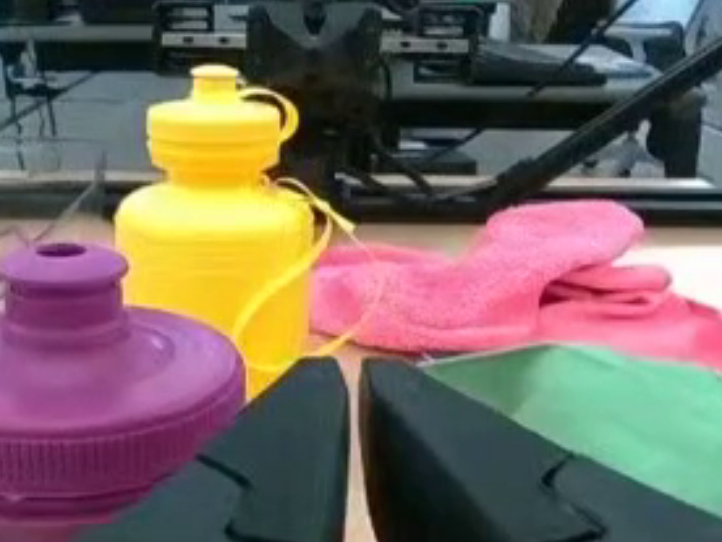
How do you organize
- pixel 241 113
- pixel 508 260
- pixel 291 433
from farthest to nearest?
1. pixel 508 260
2. pixel 241 113
3. pixel 291 433

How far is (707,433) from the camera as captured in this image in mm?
352

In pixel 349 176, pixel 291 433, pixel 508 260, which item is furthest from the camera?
pixel 349 176

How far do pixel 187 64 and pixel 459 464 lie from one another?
533 mm

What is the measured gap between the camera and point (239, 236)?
315 mm

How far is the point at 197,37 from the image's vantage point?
56.0cm

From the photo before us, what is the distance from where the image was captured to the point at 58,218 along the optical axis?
0.636 m

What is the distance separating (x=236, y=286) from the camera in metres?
0.321

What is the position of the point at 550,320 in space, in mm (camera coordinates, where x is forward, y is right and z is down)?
(485, 102, 27)

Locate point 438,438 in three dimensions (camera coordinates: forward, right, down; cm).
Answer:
(7.9, 0.7, 1.5)

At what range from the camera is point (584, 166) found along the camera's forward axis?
2.467 feet

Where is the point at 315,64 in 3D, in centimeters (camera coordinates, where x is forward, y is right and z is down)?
(53.4, -3.0, -13.1)

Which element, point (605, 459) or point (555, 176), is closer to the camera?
point (605, 459)

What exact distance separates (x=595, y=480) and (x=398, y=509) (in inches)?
0.92

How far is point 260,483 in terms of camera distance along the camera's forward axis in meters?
0.067

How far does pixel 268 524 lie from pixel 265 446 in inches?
0.59

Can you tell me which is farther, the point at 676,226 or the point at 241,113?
the point at 676,226

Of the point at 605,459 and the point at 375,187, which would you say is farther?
the point at 375,187

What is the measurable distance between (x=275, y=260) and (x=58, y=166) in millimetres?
440

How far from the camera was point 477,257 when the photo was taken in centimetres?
49.2

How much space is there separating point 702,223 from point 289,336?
0.453 m

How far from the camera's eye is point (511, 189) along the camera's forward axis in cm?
69.8

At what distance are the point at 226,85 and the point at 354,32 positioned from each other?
233 millimetres
